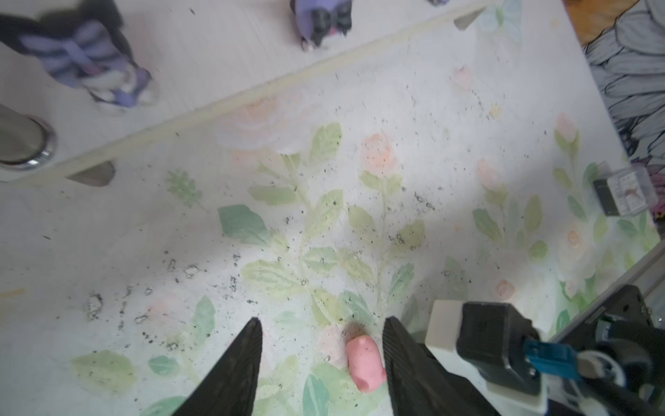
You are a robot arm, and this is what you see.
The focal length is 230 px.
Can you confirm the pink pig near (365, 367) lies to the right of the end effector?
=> Yep.
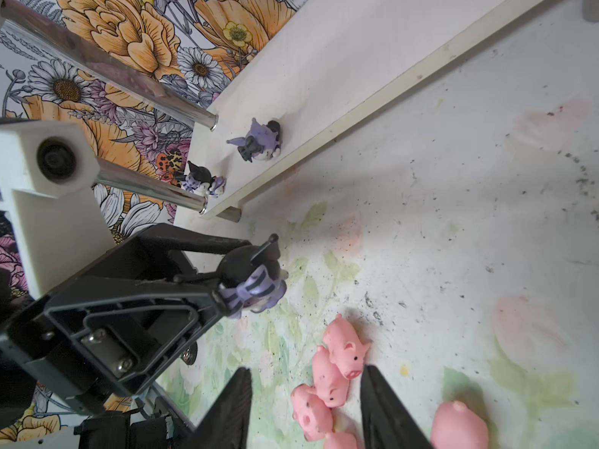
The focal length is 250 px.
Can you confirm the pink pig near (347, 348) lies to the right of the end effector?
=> Yep.
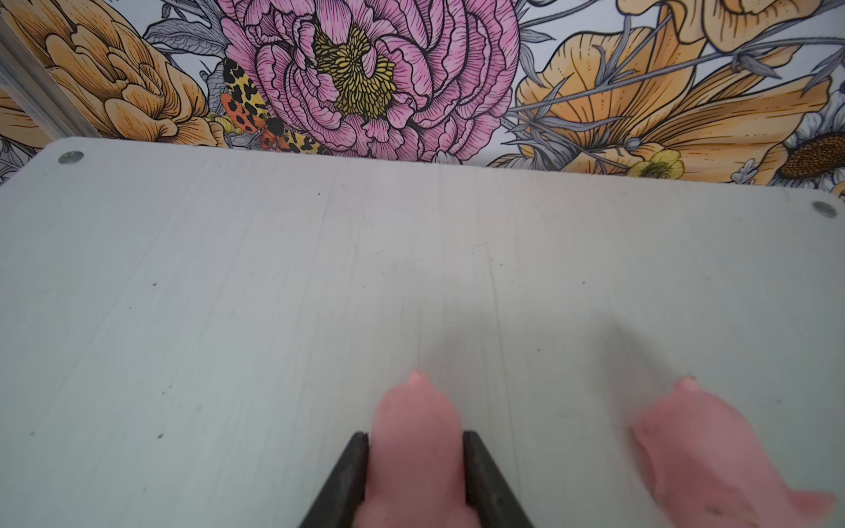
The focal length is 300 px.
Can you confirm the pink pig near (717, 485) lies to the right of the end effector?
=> Yep.
